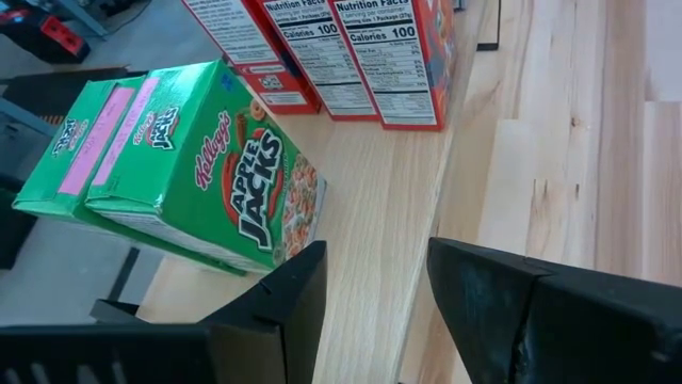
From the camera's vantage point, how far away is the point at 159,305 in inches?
9.74

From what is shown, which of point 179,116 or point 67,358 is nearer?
point 67,358

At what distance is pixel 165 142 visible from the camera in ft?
0.471

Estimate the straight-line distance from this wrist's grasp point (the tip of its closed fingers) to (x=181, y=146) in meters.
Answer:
0.092

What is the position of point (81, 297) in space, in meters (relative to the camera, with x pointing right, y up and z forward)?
(-1.209, -0.468, 1.569)

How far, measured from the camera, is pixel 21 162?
2.155 m

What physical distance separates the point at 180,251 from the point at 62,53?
10.492 feet

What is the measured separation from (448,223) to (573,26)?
29.8 centimetres

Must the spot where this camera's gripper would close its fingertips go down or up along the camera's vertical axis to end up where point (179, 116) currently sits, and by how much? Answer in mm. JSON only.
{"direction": "up", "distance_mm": 53}

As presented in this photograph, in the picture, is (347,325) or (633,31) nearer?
(347,325)

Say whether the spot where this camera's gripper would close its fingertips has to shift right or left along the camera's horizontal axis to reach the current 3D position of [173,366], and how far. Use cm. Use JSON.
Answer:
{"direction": "left", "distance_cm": 2.8}

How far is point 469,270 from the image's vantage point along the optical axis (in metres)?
0.080

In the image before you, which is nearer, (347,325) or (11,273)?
(347,325)

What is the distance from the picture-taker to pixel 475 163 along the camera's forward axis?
384 mm

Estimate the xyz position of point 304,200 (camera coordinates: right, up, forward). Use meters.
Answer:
(-0.027, -0.003, 0.236)

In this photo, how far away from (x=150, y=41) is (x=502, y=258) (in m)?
2.800

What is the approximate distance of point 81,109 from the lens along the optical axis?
0.171 meters

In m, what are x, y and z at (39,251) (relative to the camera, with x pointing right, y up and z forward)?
(-1.614, -0.297, 1.809)

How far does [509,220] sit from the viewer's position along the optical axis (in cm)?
34.5

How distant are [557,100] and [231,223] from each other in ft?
1.255

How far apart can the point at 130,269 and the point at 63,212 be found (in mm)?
1670

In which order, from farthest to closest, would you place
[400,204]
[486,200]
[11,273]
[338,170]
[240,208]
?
[11,273], [486,200], [338,170], [400,204], [240,208]

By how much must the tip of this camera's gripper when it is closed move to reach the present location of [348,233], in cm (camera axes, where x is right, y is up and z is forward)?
(-0.7, -0.6, 12.1)

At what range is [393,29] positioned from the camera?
170 millimetres

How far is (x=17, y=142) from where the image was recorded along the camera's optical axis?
228.1cm

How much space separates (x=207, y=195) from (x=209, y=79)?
0.171 ft

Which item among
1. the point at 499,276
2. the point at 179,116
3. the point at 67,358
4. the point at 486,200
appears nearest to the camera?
the point at 67,358
